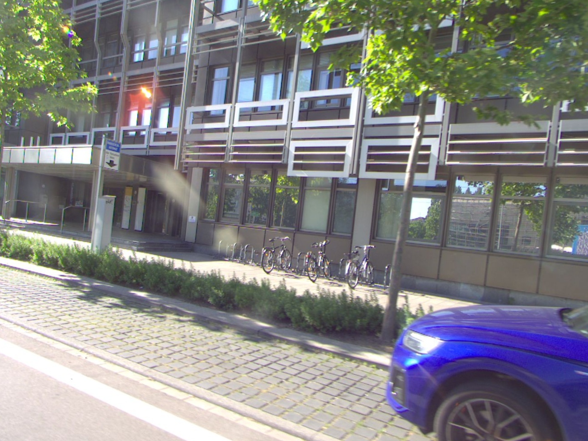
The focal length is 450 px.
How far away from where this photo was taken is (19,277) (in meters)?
9.03

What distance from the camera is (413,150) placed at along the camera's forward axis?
6542 millimetres

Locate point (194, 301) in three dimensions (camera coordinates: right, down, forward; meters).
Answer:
(-1.83, 1.43, 8.05)

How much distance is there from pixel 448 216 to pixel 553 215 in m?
2.59

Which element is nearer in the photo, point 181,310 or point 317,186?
point 181,310

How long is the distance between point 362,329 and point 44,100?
10785mm

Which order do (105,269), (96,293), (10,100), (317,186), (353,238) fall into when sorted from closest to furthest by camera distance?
(96,293)
(105,269)
(10,100)
(353,238)
(317,186)

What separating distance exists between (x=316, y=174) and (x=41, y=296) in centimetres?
876

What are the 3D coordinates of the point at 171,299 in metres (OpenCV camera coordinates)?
(-2.29, 1.42, 8.18)

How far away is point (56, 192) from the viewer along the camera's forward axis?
2784 cm

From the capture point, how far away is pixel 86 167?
17842mm

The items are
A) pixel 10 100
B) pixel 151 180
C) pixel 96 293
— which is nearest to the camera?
pixel 96 293

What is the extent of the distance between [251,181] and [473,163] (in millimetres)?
8217

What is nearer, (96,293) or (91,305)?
(91,305)

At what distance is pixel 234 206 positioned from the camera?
57.6 ft

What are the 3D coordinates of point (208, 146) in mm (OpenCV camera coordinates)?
(-3189, -2614, 16568)

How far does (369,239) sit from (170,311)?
8242 mm

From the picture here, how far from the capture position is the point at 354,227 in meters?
14.4

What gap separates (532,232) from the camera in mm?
11976

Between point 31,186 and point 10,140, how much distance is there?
9.76 ft

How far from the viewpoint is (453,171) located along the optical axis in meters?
13.0

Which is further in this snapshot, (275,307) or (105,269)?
(105,269)

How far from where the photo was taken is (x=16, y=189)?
26.1 metres
